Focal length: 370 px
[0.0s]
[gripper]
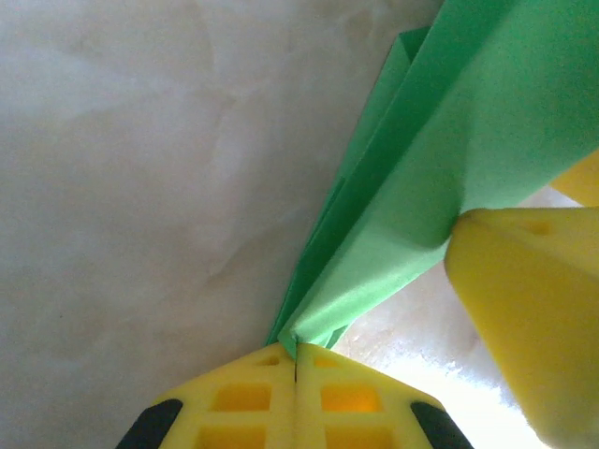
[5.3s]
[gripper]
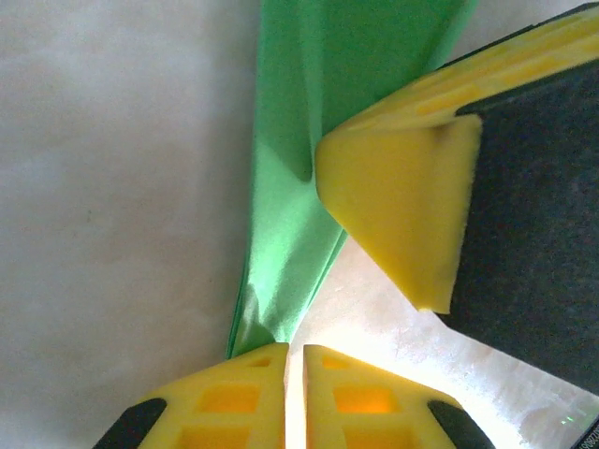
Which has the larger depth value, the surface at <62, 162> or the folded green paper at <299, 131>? the folded green paper at <299, 131>
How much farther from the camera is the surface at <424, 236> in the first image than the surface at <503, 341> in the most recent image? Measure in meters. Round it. 0.03 m
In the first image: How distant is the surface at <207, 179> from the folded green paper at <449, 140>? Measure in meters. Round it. 0.05 m
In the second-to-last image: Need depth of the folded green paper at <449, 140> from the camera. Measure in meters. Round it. 0.08 m
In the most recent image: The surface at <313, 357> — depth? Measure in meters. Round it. 0.08 m
